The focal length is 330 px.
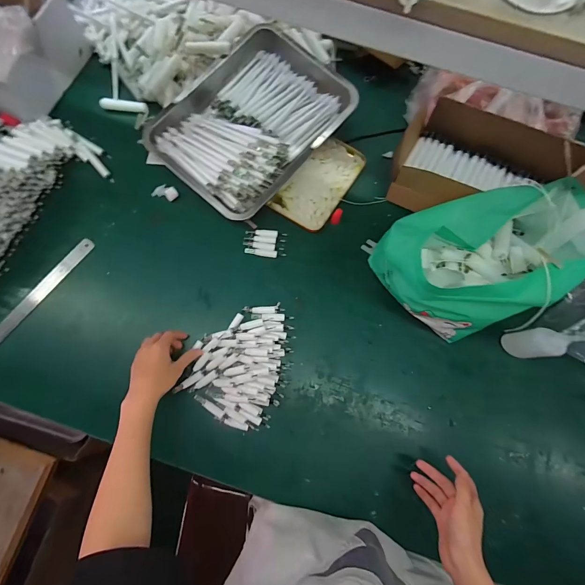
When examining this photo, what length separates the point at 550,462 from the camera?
1.943 feet

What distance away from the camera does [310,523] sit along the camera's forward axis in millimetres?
503

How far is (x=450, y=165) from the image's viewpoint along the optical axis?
63.0 centimetres

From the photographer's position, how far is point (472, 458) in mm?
588

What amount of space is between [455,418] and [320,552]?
1.056ft

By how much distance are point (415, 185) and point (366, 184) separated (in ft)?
0.411

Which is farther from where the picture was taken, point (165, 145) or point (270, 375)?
point (165, 145)

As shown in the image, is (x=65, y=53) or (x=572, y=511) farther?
(x=65, y=53)

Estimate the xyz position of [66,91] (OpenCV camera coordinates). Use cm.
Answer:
(-49.0, -43.4, 71.6)

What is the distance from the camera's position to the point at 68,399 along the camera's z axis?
0.544m

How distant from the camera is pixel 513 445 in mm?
600

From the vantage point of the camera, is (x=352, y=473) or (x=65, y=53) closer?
(x=352, y=473)

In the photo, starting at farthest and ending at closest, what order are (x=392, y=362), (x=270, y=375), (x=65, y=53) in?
(x=65, y=53), (x=392, y=362), (x=270, y=375)

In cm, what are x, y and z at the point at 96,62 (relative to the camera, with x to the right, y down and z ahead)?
(-43.2, -50.4, 73.0)

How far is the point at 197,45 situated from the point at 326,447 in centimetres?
78.6

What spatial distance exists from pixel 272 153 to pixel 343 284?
0.922 feet

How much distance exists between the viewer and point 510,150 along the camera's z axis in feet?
2.018

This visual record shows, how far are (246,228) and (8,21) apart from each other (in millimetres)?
547

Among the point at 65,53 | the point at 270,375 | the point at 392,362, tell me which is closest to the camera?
the point at 270,375

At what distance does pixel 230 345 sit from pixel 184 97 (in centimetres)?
47.9

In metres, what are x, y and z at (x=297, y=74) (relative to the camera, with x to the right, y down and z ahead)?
(0.009, -0.446, 0.697)

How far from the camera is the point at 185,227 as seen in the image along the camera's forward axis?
2.111ft

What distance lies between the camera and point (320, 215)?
65.8cm
